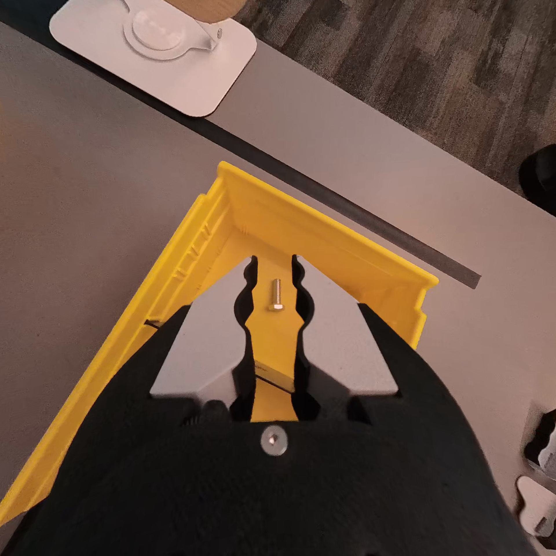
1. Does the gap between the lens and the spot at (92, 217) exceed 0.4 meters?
No
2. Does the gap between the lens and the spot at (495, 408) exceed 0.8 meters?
No
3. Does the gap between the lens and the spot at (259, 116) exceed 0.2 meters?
Yes
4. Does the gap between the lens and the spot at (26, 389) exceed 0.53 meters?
No
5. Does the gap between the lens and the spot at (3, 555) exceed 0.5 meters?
No
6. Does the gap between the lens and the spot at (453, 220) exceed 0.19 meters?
Yes
